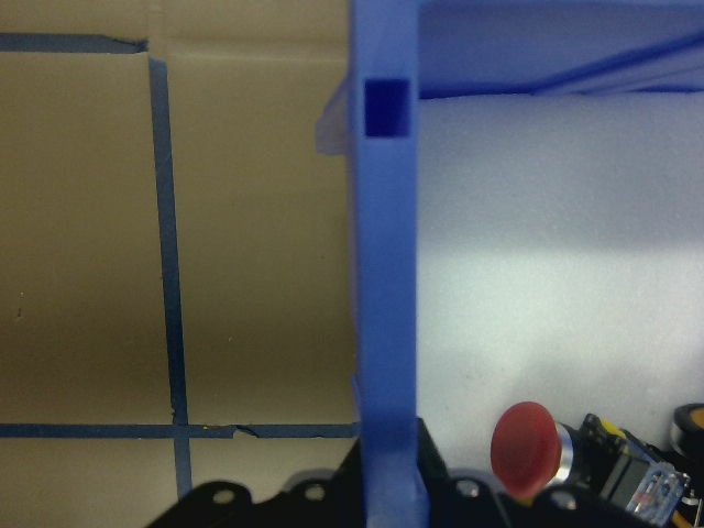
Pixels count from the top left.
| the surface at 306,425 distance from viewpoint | 338 mm. |
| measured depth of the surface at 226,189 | 305 mm. |
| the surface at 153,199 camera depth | 305 mm. |
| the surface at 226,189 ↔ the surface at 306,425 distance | 162 mm. |
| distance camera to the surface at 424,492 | 111 mm. |
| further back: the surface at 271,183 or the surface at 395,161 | The surface at 271,183. |
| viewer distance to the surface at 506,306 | 255 mm. |
